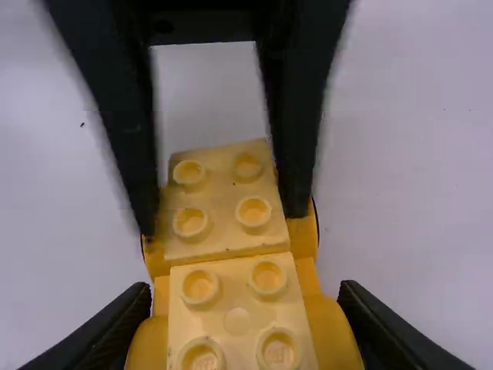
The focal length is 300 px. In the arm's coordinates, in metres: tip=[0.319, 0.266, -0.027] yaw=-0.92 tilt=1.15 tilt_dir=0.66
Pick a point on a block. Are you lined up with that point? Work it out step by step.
Block: at (239, 315)
Spot straight below the gripper: (249, 299)
Error right in the image ≈ -0.001 m
Error up in the image ≈ -0.013 m
Image right, in the arm's axes = (cos(yaw), sin(yaw)) = (cos(-0.92), sin(-0.92)) = (0.606, -0.796)
Image up, in the arm's axes = (-sin(yaw), cos(yaw)) = (0.796, 0.606)
Move = error right × image right + error up × image up = -0.001 × (0.606, -0.796) + (-0.013) × (0.796, 0.606) = (-0.011, -0.007) m
New position = tip + move = (0.319, 0.266) + (-0.011, -0.007) = (0.308, 0.259) m
Length of the move = √((-0.011)² + (-0.007)²) = 0.013 m
Lined up (within 0.02 m)? 0.013 < 0.02, so yes
